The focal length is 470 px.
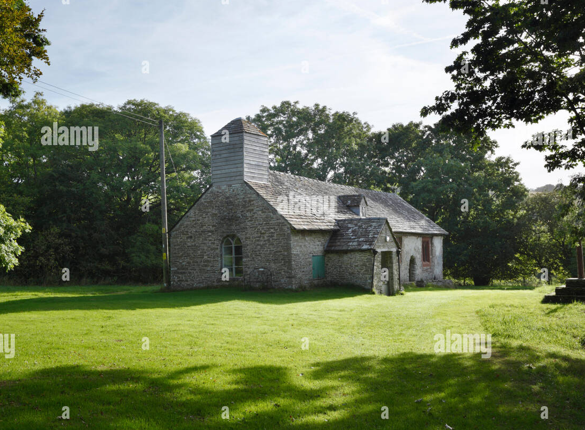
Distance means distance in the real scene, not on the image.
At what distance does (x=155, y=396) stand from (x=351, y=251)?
1890cm

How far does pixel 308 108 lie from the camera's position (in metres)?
50.2

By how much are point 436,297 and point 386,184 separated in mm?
29520

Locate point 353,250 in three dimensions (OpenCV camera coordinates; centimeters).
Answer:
(324, 188, 2462)

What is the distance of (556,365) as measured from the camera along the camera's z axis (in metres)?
8.49

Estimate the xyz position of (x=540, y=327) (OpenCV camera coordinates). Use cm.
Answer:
(653, 296, 1211)

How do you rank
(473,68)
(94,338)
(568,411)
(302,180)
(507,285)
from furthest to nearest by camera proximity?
(507,285) → (302,180) → (473,68) → (94,338) → (568,411)

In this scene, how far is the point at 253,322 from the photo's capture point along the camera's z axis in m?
13.6

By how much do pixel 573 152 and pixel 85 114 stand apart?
37.9 metres

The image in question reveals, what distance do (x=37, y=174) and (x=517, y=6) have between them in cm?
3698

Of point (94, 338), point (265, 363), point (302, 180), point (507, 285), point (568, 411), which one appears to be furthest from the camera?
point (507, 285)

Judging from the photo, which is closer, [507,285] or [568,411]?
[568,411]

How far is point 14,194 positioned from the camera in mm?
34625

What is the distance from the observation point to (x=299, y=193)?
28.2 meters

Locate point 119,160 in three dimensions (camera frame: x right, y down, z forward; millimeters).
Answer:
(-13730, -4291, 37823)

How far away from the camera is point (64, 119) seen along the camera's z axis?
39591 millimetres

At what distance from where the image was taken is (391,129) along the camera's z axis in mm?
53871

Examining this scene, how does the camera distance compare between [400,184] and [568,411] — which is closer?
[568,411]

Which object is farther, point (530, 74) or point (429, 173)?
point (429, 173)

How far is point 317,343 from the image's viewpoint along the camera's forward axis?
10.7 meters

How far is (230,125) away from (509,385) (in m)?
21.4

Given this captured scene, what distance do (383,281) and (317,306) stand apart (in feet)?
26.0

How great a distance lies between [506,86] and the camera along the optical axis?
39.6 feet
